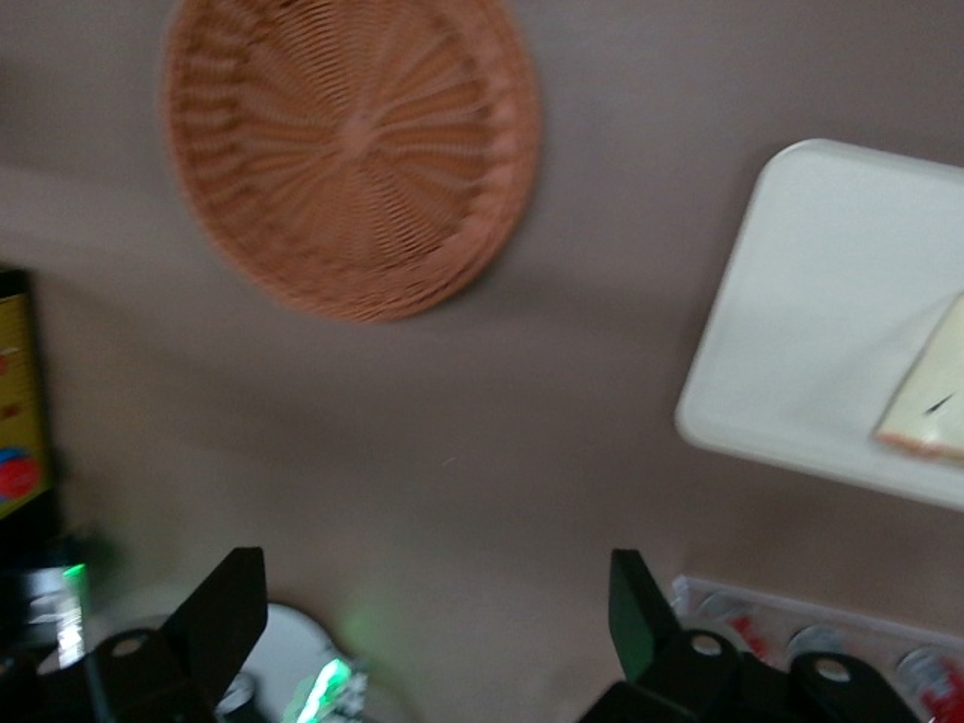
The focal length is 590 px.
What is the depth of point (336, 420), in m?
0.593
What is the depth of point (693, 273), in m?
0.490
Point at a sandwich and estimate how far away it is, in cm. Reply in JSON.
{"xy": [928, 399], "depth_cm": 48.9}
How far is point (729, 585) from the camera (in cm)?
59.3
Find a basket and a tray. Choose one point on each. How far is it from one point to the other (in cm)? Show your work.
Basket: pixel (354, 149), depth ≈ 48.5 cm
Tray: pixel (814, 302), depth ≈ 48.1 cm
Difference in the image plane ≈ 40.1 cm
Depth difference = 48.5 − 48.1 = 0.4 cm
Straight-line distance = √(difference in the image plane² + depth difference²) = √(40.1² + 0.4²) = 40.1 cm
